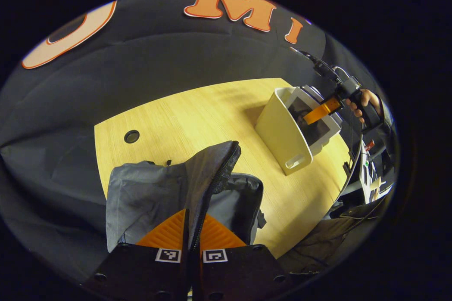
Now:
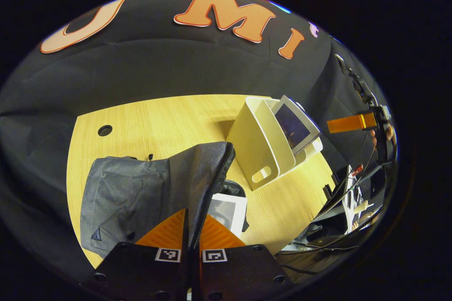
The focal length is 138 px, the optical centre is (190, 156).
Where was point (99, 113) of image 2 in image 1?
[118, 118]
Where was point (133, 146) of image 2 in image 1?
[168, 148]
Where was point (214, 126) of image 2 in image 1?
[241, 116]
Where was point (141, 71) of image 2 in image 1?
[157, 69]
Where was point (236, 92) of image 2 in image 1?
[251, 77]
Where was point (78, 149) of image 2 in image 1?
[106, 160]
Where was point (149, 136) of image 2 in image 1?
[181, 135]
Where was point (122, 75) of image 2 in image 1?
[136, 75]
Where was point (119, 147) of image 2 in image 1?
[153, 152]
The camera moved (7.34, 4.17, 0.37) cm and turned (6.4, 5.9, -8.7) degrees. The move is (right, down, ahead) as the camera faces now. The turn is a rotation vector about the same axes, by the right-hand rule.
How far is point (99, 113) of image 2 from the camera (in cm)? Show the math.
Match in image 1: (118, 118)
Lens distortion: too large to triangulate
Estimated depth ≈ 47.0 cm
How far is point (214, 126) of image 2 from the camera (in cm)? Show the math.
Match in image 1: (241, 116)
Lens distortion: too large to triangulate
Estimated depth ≈ 52.5 cm
